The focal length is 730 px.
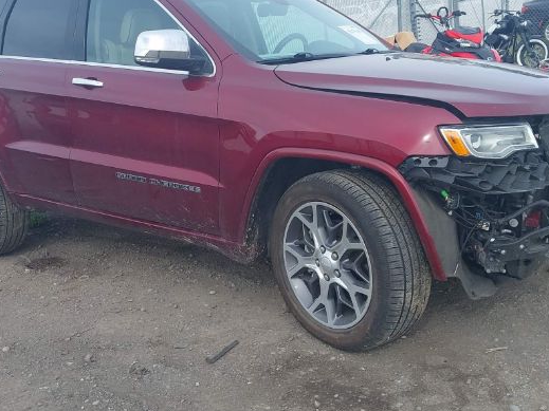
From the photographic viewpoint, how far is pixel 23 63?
15.4 ft

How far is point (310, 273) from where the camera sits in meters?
3.74

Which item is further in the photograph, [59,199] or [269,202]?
[59,199]

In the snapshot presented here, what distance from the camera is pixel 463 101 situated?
3.18 m

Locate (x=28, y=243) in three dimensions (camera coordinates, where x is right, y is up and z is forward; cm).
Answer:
(-189, -29, 560)

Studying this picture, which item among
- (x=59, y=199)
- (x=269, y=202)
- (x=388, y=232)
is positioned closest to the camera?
(x=388, y=232)

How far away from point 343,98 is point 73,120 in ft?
6.10

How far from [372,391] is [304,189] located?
0.98 metres

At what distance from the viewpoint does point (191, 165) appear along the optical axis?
3.94 meters

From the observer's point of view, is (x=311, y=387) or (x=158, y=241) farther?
(x=158, y=241)

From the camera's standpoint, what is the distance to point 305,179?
3.57 m

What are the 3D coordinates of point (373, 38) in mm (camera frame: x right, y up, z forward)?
(665, 1118, 4811)

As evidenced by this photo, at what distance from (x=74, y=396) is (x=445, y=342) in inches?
71.3

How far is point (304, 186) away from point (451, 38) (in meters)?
6.70

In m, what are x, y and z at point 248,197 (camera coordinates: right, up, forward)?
(-0.14, 0.04, 3.75)

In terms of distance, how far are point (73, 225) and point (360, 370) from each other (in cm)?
328

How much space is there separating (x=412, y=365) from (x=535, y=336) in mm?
686

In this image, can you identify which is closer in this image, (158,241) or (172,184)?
(172,184)

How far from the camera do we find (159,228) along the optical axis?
429 centimetres

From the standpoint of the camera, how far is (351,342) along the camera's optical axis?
354cm

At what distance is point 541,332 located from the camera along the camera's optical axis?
371 cm

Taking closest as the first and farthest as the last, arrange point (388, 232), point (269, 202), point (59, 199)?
1. point (388, 232)
2. point (269, 202)
3. point (59, 199)

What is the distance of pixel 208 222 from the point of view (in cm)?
399
